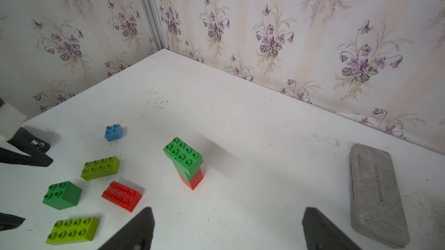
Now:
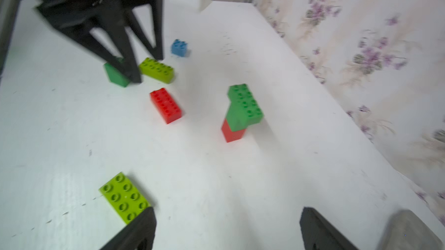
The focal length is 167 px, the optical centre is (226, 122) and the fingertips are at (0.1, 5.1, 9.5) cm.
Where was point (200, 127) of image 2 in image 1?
[164, 193]
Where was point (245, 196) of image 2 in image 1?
[228, 227]
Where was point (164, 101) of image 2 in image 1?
[118, 194]
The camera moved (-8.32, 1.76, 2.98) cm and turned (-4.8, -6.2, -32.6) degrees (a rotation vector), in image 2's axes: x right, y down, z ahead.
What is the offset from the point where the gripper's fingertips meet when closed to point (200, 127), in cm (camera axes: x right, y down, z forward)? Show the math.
Same point in image 1: (164, 193)
Lens distortion: small
With the camera's turn undone = (164, 193) rotated by (4.8, 6.2, 32.6) degrees = (162, 139)
Disparity in x = 162 − 200 = -38 px
Pixels from centre = 162 − 226 = -64 px
Depth = (focal length × move right − pixels from centre × move ahead) ÷ disparity = (167 × (-8.32) − (-64) × 2.98) ÷ (-38) = (-1389.44 − (-190.72)) ÷ (-38) = -1198.72 ÷ (-38) = 31.5 cm
Right of the camera = (x − centre x) × depth ÷ focal length = (200 − 226) × 31.5 ÷ 167 = -4.9 cm
Down from the camera = (y − centre y) × depth ÷ focal length = (127 − 122) × 31.5 ÷ 167 = 0.9 cm
Offset = (right, down, depth) − fingertips = (-4.9, 0.9, 31.5) − (0.1, 5.1, 9.5) = (-5.0, -4.2, 22.0) cm
Between the fingers? no
